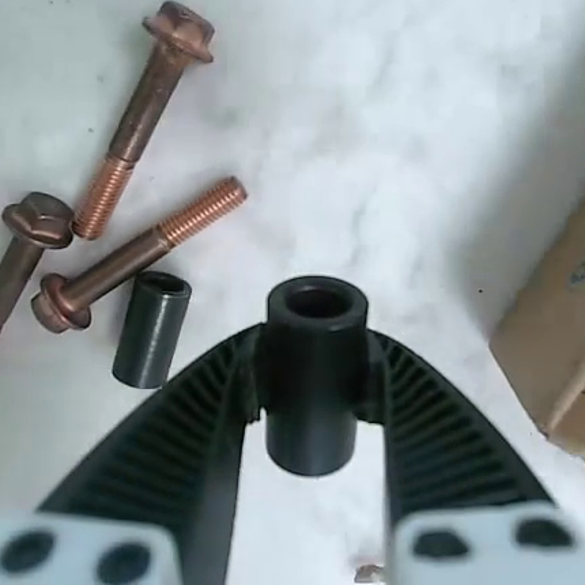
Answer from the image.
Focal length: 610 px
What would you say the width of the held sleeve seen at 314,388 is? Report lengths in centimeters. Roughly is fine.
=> 2 cm
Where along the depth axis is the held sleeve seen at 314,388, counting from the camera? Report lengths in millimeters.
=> 119 mm
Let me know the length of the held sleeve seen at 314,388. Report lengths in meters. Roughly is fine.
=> 0.04 m
